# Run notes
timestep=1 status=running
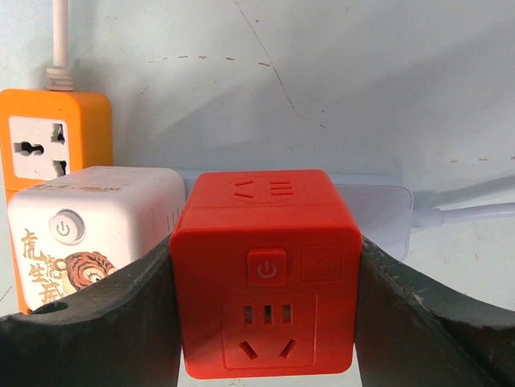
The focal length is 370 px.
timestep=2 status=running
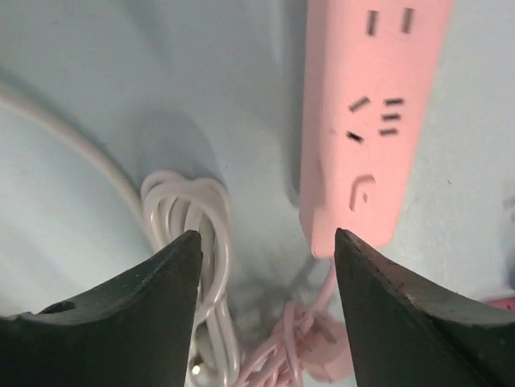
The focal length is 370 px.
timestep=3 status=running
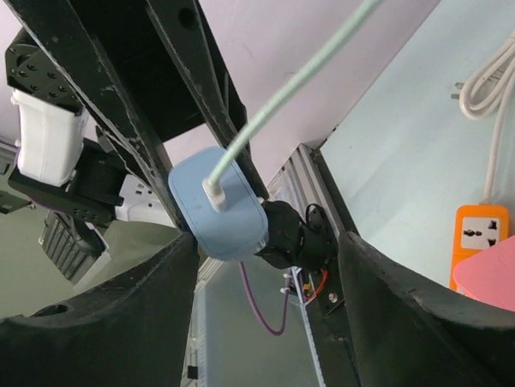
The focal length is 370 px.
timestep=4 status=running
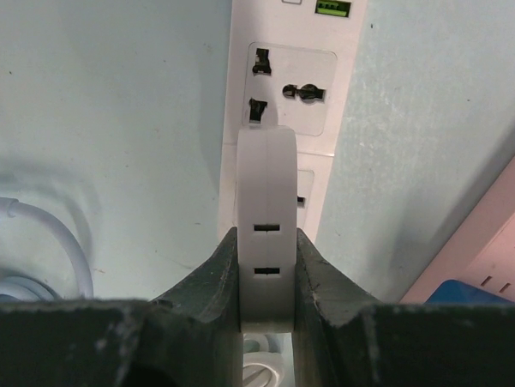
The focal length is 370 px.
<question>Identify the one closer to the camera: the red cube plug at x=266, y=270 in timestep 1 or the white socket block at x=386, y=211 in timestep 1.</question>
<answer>red cube plug</answer>
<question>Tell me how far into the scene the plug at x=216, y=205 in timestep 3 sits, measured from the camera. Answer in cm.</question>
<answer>13.5</answer>
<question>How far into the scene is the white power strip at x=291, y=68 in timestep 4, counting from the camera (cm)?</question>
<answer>17.0</answer>
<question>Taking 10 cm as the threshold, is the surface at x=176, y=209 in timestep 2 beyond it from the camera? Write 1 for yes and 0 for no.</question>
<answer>1</answer>
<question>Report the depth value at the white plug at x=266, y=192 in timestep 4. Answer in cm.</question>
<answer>9.8</answer>
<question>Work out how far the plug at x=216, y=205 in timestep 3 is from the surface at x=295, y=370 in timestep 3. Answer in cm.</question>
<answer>52.3</answer>
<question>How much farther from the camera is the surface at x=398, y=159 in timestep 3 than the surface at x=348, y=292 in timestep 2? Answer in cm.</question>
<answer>44.4</answer>
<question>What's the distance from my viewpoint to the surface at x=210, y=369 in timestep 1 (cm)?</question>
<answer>12.4</answer>
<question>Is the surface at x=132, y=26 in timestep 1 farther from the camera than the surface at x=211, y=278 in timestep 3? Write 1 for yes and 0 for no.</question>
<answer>0</answer>
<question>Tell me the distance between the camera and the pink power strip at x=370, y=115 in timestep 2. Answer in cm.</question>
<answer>13.3</answer>
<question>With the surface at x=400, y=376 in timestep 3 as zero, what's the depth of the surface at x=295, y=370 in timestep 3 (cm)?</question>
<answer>49.9</answer>
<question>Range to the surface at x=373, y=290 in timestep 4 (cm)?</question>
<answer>23.6</answer>
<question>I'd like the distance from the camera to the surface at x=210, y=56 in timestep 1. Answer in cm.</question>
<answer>20.5</answer>
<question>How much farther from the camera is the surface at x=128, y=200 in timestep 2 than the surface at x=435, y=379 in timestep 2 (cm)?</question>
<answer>14.3</answer>
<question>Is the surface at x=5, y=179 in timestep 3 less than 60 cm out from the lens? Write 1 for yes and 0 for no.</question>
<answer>0</answer>
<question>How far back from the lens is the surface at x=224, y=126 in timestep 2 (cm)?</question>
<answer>17.6</answer>
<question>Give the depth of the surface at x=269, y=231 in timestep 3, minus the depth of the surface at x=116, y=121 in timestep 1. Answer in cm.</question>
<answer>30.6</answer>
